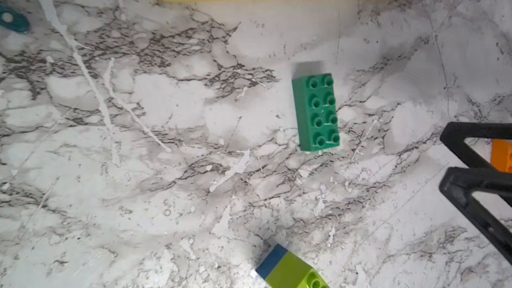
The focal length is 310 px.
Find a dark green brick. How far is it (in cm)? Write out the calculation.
Position in the image: (312, 89)
Endpoints: (296, 115), (335, 110)
Apparent span = √((335 - 296)² + (115 - 110)²) = 39 px
Real span ≈ 3.5 cm
Distance = focal length · real span / apparent span = 310 · 3.5 / 39 = 27.8 cm
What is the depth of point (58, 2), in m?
0.22
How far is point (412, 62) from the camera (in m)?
0.34
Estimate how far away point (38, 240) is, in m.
0.22
